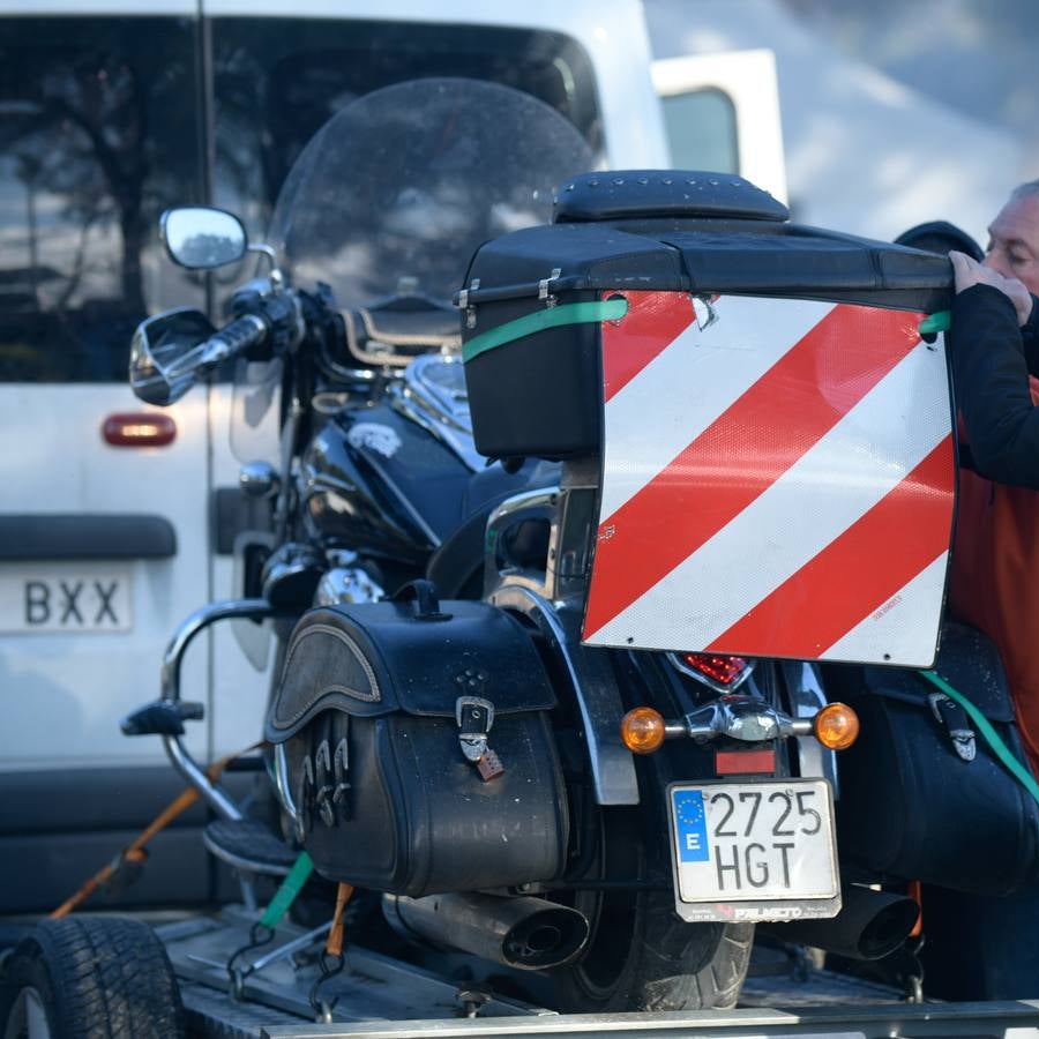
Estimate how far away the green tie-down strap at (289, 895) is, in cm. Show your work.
Endpoints: (309, 857), (265, 927)
Physical size ≈ 13.9 cm
Size in the image = sqrt((309 - 265)^2 + (927 - 857)^2) = 83 px
Focal length ≈ 4430 px
Depth = focal length * physical size / size in the image = 4430 * 13.9 / 83 = 741.9 cm
